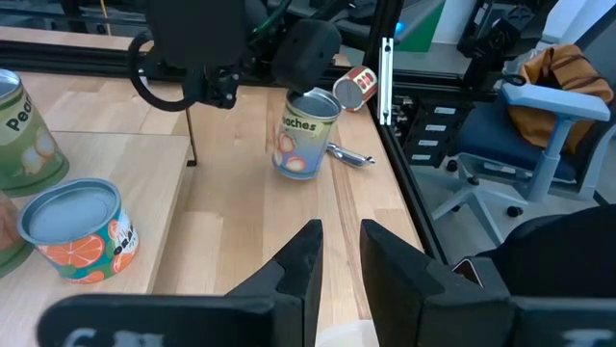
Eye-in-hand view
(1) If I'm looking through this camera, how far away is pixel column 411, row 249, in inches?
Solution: 3.2 inches
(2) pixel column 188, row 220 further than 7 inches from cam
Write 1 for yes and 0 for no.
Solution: 1
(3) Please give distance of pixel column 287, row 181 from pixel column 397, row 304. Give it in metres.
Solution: 0.359 metres
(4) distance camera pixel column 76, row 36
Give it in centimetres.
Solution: 64.0 centimetres
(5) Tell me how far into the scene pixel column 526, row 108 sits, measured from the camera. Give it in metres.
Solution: 1.105 metres
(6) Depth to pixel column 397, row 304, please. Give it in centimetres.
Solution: 7.0 centimetres
